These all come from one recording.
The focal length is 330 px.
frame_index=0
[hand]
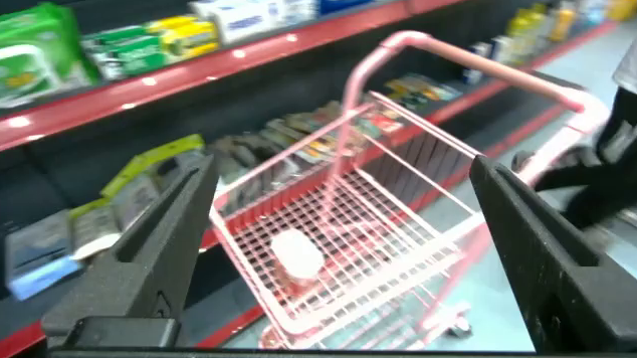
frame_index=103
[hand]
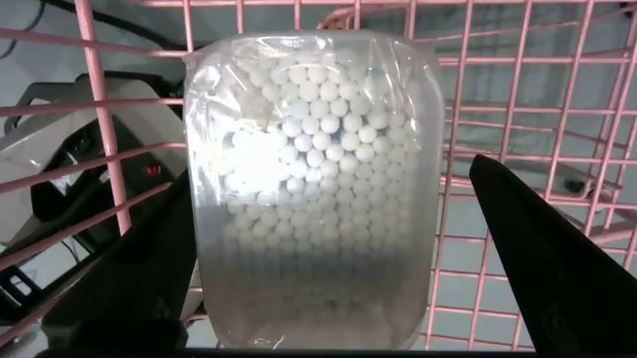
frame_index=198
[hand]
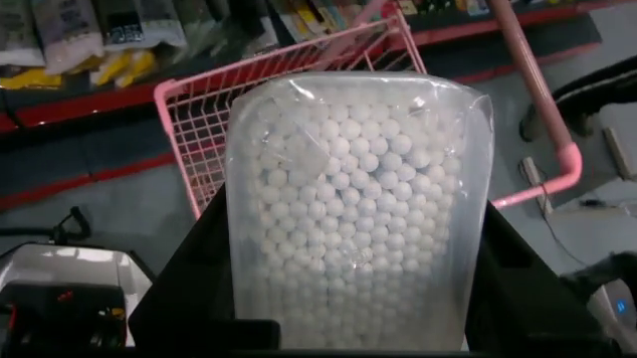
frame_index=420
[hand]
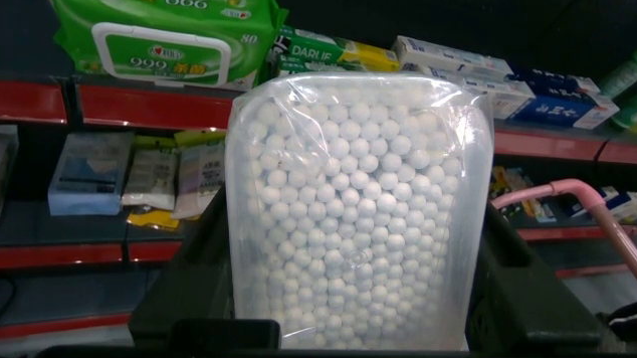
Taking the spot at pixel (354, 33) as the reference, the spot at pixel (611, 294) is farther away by 36.1 in.
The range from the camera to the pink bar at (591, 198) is 23.2 in.
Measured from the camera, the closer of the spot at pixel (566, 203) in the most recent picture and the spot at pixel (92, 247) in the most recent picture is the spot at pixel (92, 247) in the most recent picture.
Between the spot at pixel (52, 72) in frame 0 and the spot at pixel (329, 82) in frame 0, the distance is 31.7 in.
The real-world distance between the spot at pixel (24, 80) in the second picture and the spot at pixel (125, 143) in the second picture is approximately 19.9 in.
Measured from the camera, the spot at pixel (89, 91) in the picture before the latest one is 26.6 in away.
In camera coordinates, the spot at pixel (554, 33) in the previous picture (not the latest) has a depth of 60.9 in.
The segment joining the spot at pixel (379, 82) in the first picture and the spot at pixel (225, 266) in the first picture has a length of 33.5 in.
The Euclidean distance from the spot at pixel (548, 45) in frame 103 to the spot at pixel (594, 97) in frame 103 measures 6.0 in.
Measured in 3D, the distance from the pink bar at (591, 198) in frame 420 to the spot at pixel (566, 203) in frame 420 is 23.3 in.
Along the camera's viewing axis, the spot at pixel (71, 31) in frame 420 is 11.0 in out.
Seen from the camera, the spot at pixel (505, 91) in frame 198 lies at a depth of 61.9 in.
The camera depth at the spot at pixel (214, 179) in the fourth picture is 27.3 in.
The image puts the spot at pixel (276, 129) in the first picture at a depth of 41.6 in.
